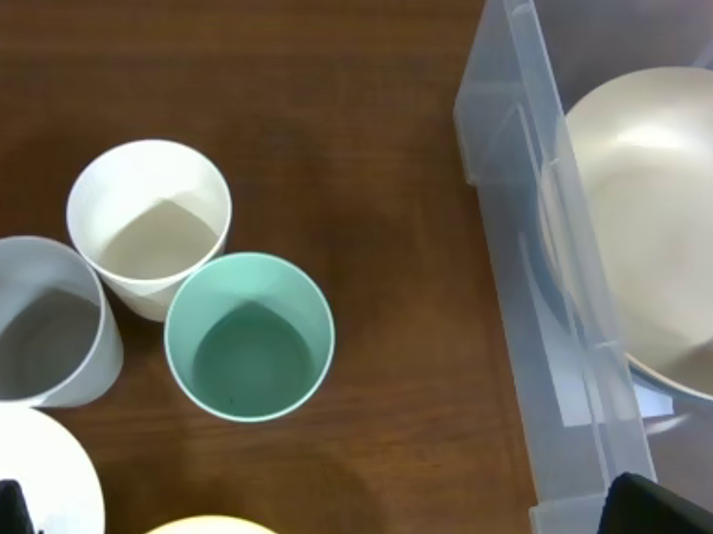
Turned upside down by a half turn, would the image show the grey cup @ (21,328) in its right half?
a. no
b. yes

b

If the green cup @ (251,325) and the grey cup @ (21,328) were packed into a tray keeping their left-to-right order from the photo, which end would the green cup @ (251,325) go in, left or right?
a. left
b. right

b

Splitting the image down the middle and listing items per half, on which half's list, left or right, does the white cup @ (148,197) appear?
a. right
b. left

b

